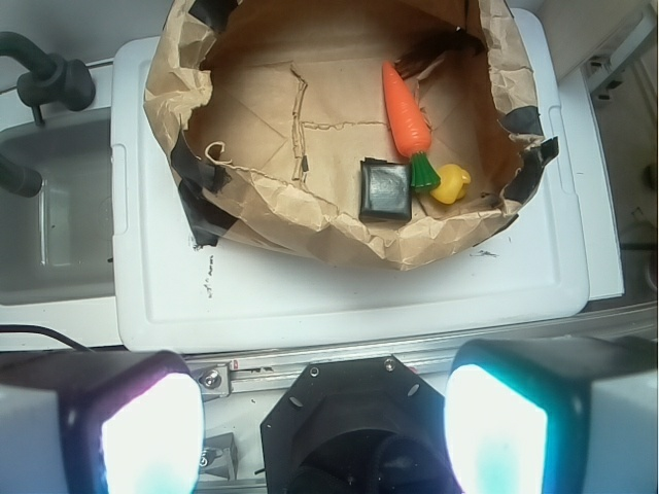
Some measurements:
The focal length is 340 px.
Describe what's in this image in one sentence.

A top-down view of an open brown paper bag on a white plastic lid, holding a toy carrot, a small yellow item and a black square object, with a grey sink to the left and glowing gripper parts at the bottom.

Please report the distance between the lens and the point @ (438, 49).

Approx. 0.296 m

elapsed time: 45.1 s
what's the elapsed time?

45.1 s

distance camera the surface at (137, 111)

Approx. 0.318 m

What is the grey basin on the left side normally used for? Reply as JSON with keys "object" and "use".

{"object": "sink", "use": "washing things and draining water"}

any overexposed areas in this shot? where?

Yes, the glowing gripper parts at the bottom

